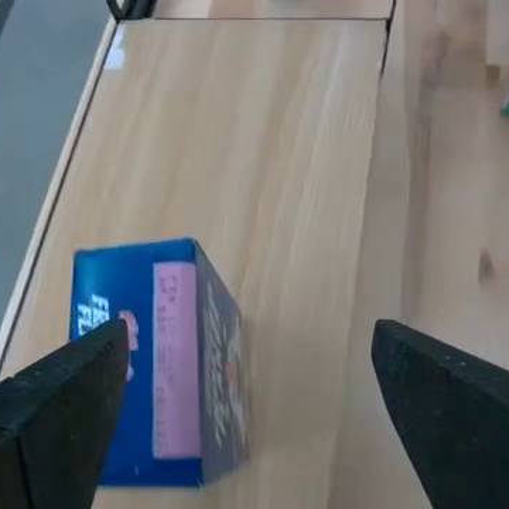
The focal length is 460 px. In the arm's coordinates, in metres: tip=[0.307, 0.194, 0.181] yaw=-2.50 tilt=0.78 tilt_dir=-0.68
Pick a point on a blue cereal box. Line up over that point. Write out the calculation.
Blue cereal box: pixel (157, 359)
Spot straight below the gripper: (296, 398)
Error right in the image: about -0.028 m
Error up in the image: about -0.001 m
Image right, in the arm's axes = (cos(yaw), sin(yaw)) = (cos(-2.50), sin(-2.50)) = (-0.801, -0.598)
Image up, in the arm's axes = (-sin(yaw), cos(yaw)) = (0.598, -0.801)
Move = error right * image right + error up * image up = -0.028 * (-0.801, -0.598) + (-0.001) * (0.598, -0.801) = (0.022, 0.018) m
New position = tip + move = (0.307, 0.194) + (0.022, 0.018) = (0.329, 0.212) m
Distance to move = sqrt(0.022^2 + 0.018^2) = 0.028 m
Lined up already (within 0.02 m)? 0.028 >= 0.02, so no
